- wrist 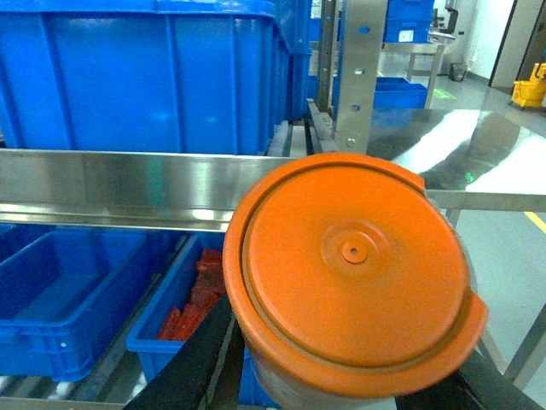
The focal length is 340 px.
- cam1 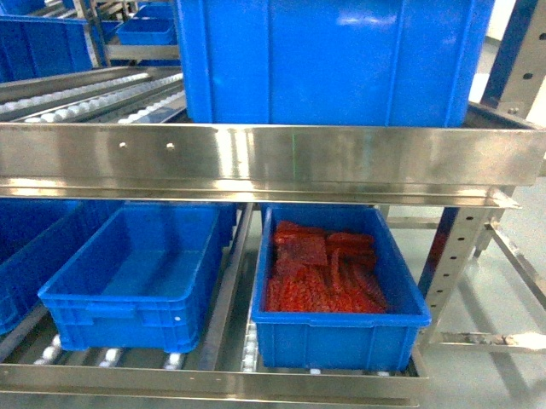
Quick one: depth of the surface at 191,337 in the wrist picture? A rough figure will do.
around 0.08 meters
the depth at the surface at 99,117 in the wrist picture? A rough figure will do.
around 0.39 meters
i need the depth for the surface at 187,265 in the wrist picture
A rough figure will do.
around 0.97 meters
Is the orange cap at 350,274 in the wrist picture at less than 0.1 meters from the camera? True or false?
true
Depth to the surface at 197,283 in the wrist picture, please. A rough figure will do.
around 0.97 meters
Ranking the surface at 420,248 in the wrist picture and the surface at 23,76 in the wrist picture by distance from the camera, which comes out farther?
the surface at 23,76 in the wrist picture
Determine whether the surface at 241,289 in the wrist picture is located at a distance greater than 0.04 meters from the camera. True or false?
true
